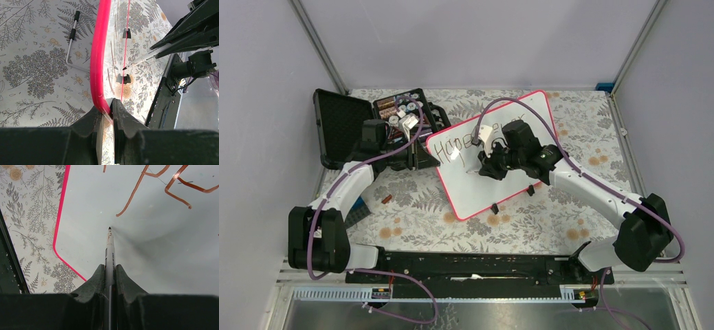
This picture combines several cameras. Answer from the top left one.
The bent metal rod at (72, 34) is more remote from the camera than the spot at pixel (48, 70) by 47 millimetres.
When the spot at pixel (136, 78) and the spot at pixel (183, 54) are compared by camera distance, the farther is the spot at pixel (183, 54).
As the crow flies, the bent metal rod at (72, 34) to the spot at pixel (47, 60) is 89 millimetres.
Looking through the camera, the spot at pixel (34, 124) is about 255 millimetres away.
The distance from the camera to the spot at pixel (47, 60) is 295 millimetres.
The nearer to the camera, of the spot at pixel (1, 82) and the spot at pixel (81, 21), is the spot at pixel (1, 82).
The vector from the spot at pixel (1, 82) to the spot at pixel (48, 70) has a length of 82 millimetres.
